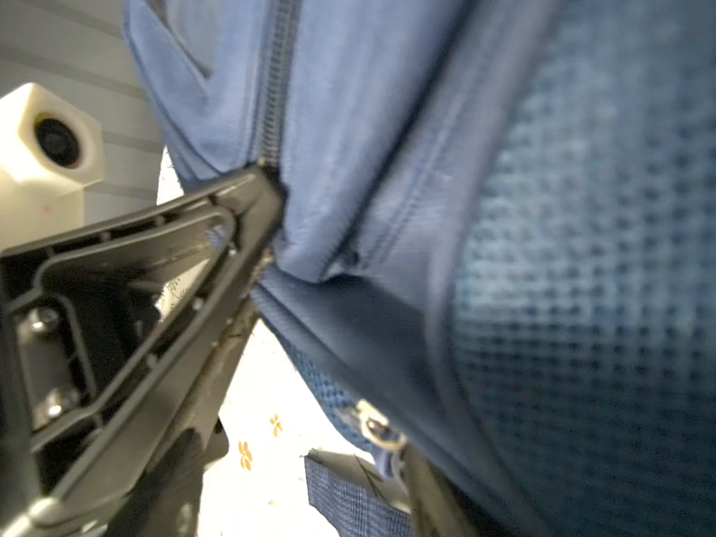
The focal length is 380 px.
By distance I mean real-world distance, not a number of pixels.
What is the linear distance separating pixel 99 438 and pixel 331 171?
0.226 ft

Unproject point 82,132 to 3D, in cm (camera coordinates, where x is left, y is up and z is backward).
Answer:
(11.5, 5.3, -14.2)

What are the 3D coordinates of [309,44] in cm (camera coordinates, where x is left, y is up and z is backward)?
(0.9, 3.9, -6.6)

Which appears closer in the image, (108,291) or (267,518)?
(108,291)

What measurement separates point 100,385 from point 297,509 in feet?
0.598

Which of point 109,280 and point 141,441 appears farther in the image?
point 109,280

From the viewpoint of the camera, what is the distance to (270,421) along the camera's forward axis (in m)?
0.254

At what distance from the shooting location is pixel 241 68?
0.256ft

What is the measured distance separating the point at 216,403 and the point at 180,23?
0.347 feet

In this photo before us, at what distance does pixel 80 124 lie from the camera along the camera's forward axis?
0.464 ft

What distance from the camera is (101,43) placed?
37.1 centimetres

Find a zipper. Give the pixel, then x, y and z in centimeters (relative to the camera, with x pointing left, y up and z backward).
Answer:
[282,50], at (1.5, 4.1, -7.1)

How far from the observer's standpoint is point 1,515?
2.85 inches

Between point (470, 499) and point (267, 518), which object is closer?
point (470, 499)

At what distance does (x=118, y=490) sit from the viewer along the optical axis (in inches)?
3.40

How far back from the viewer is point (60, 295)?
0.091 meters

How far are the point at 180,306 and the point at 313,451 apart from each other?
164mm

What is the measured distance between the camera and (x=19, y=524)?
0.233 ft
